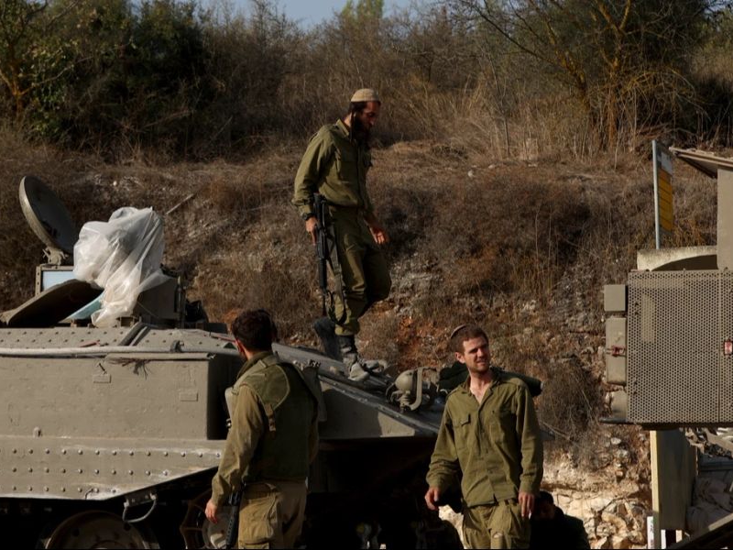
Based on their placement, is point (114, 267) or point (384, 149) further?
point (384, 149)

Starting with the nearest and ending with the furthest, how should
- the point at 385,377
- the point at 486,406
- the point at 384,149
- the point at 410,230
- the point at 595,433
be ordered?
the point at 486,406 < the point at 385,377 < the point at 595,433 < the point at 410,230 < the point at 384,149

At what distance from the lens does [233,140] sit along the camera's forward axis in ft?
95.4

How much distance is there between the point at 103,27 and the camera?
28.4 m

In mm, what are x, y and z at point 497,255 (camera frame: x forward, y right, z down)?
(22774, 1497, -226)

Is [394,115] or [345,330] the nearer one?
[345,330]

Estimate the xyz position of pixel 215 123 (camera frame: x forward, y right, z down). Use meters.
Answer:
(28.90, -2.20, -2.21)

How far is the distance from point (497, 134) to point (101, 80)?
18.1ft

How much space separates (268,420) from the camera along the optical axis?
982 cm

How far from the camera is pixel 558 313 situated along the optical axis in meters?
22.0

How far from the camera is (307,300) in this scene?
2320 centimetres

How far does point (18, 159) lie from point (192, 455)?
1470 cm

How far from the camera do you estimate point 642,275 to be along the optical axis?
11303mm

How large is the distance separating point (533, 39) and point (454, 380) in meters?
15.4

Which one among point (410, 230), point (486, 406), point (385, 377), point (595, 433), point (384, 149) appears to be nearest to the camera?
point (486, 406)

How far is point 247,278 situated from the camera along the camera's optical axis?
23524mm

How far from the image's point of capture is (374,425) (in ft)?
37.1

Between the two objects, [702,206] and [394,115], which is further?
[394,115]

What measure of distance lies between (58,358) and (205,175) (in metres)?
14.6

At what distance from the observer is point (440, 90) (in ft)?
101

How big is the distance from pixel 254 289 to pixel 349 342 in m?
10.6

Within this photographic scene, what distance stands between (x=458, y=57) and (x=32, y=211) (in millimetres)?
16644

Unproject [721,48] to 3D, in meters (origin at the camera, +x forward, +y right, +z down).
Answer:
(30.60, 5.47, -3.49)
